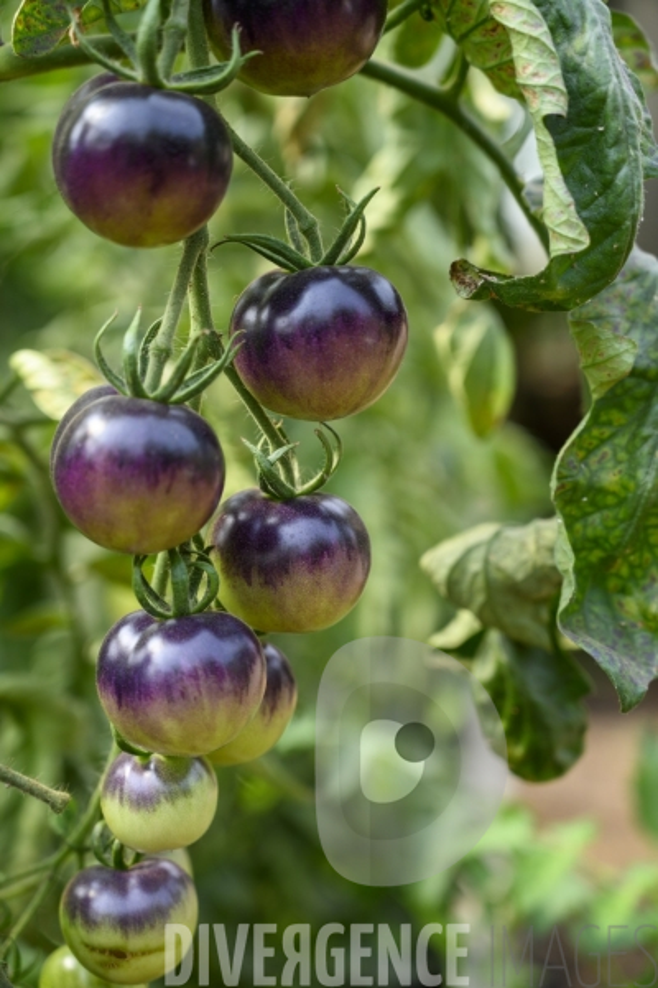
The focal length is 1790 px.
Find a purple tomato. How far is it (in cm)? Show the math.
Location: (140, 162)
Opposite edges: (55, 132), (224, 193)
Size in pixels = √((224 − 55)² + (193 − 132)²) = 180 px
True size ≈ 3.7 cm
Distance = focal length × true size ÷ size in pixels = 1790 × 3.7 ÷ 180 = 36.8 cm
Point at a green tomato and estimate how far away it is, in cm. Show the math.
Location: (158, 801)
Opposite edges: (101, 804), (216, 797)
Size in pixels = √((216 − 101)² + (804 − 797)²) = 115 px
True size ≈ 2.7 cm
Distance = focal length × true size ÷ size in pixels = 1790 × 2.7 ÷ 115 = 42.0 cm
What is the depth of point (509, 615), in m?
0.559
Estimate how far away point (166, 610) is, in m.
0.400
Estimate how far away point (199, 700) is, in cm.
39.5
